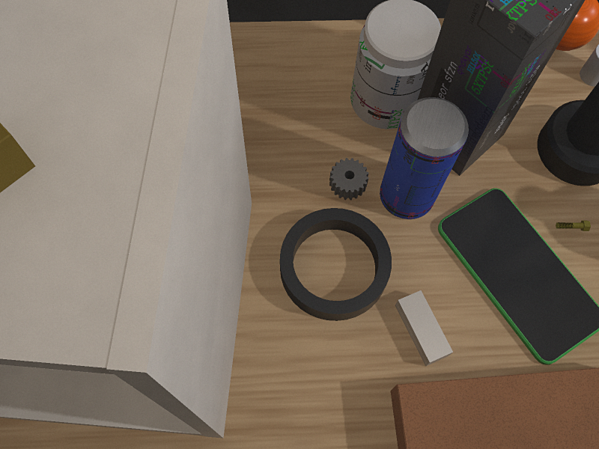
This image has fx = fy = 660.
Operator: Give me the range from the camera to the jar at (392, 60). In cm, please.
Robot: 55.8
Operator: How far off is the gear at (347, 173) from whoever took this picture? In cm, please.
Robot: 62.8
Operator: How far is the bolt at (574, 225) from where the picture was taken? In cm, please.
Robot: 61.7
